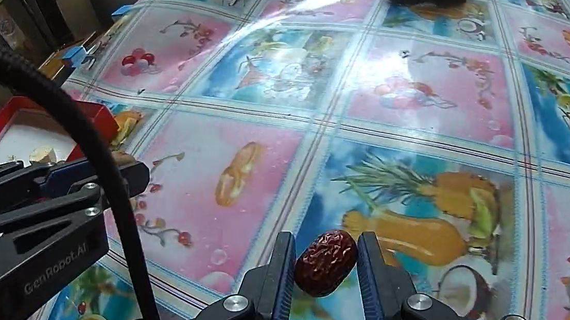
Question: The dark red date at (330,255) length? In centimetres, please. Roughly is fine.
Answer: 3 cm

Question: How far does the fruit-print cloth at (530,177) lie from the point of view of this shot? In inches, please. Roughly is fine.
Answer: 7 in

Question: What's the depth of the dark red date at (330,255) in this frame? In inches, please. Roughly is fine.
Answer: 4 in

